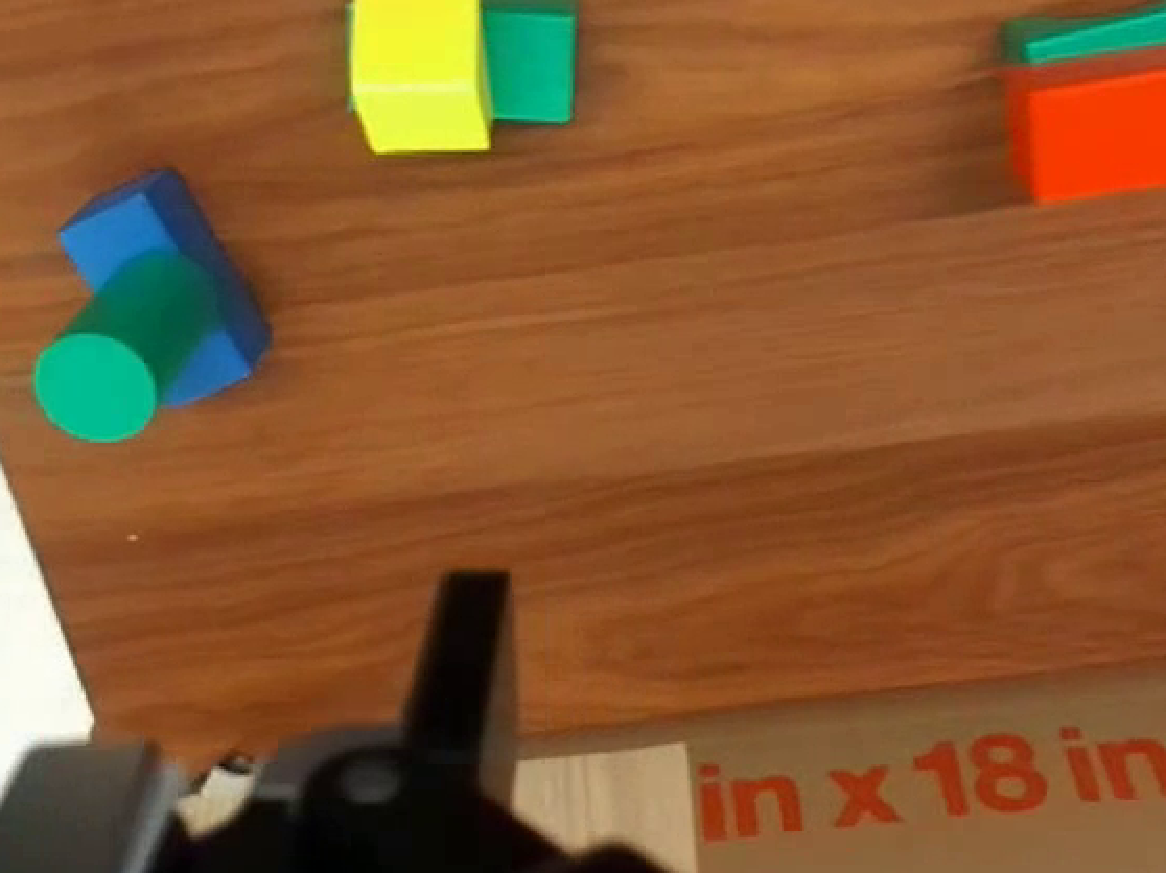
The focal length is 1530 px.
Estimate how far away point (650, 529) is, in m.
0.49
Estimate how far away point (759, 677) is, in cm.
51.5
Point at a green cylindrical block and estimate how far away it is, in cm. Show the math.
Position in the image: (120, 356)
Edge pixels: (86, 307), (169, 383)
Size in pixels = √((169 - 86)² + (383 - 307)²) = 113 px
Actual size ≈ 2.8 cm
Depth = focal length · actual size / size in pixels = 1530 · 2.8 / 113 = 37.9 cm
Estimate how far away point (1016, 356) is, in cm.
46.6
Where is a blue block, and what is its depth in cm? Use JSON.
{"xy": [132, 226], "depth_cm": 41.6}
